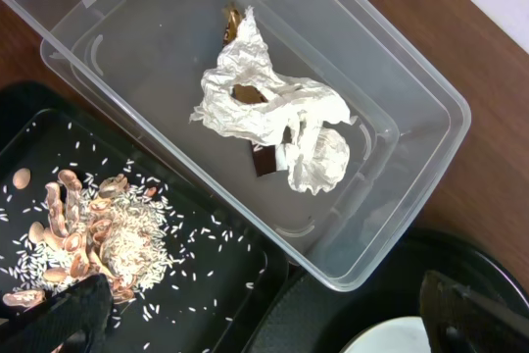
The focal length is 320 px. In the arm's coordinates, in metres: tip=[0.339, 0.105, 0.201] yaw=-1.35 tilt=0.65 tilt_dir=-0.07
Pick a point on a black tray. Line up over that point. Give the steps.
Black tray: pixel (18, 136)
Spot straight below the gripper: (219, 247)
Gap right in the image ≈ -0.176 m
Gap up in the image ≈ 0.095 m
Image right, in the arm's axes = (cos(yaw), sin(yaw)) = (cos(-1.35), sin(-1.35)) = (0.219, -0.976)
Image up, in the arm's axes = (-sin(yaw), cos(yaw)) = (0.976, 0.219)
Move = gap right × image right + gap up × image up = -0.176 × (0.219, -0.976) + 0.095 × (0.976, 0.219) = (0.054, 0.193) m
Goal = tip + move = (0.339, 0.105) + (0.054, 0.193) = (0.393, 0.298) m
Length of the move = √(0.054² + 0.193²) = 0.200 m
Already lined up (within 0.02 m)? 0.200 ≥ 0.02, so no
